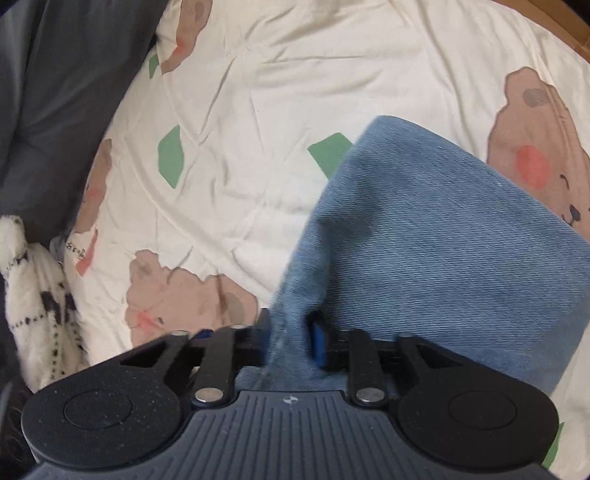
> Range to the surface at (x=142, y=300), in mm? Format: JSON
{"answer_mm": 335}
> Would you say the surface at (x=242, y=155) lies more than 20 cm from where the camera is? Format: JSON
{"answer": true}
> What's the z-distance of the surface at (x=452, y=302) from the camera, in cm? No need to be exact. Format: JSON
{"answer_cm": 13}
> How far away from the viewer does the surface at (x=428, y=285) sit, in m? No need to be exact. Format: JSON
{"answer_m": 0.13}
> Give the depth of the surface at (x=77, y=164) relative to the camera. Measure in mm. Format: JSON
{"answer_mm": 403}
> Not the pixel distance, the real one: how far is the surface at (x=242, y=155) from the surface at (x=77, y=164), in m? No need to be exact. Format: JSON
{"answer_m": 0.41}
